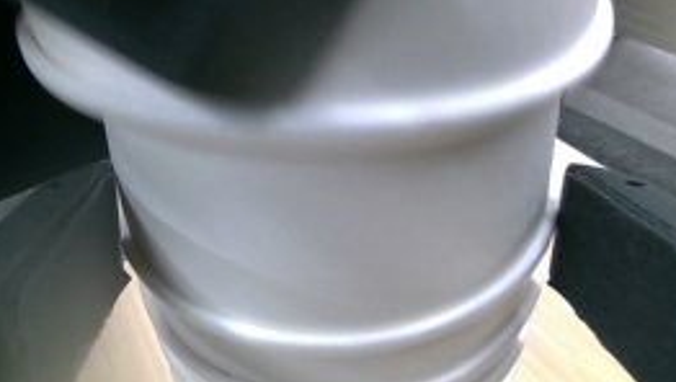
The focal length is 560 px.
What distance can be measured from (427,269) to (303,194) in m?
0.022

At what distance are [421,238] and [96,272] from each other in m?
0.050

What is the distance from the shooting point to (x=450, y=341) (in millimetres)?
88

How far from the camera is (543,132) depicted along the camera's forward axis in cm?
7.5

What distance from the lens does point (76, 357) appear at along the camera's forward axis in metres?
0.079

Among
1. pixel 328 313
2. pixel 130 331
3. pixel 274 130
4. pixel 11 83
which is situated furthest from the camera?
pixel 11 83

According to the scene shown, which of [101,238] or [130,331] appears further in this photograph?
[130,331]

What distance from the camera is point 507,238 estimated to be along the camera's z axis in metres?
0.083

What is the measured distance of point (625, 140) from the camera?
1535mm

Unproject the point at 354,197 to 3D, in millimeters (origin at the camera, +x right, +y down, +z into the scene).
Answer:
(2, 1, 67)

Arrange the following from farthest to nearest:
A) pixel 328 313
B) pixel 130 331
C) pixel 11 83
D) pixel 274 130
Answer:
pixel 11 83 → pixel 130 331 → pixel 328 313 → pixel 274 130

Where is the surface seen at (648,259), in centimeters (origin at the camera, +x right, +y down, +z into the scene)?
(4.3, 0.9, 8.2)

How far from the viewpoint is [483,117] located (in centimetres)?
6.3

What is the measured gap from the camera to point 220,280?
7.7 centimetres

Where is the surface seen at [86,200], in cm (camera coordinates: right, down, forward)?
(-3.8, 0.1, 8.1)

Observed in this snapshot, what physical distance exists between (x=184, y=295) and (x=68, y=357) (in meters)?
0.018

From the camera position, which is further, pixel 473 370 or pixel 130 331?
pixel 130 331

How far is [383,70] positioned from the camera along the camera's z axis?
0.186 feet

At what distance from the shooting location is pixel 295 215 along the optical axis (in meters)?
0.068

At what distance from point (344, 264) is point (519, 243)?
0.030 m

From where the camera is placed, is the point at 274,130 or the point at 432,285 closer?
the point at 274,130

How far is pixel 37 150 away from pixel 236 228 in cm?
131.9
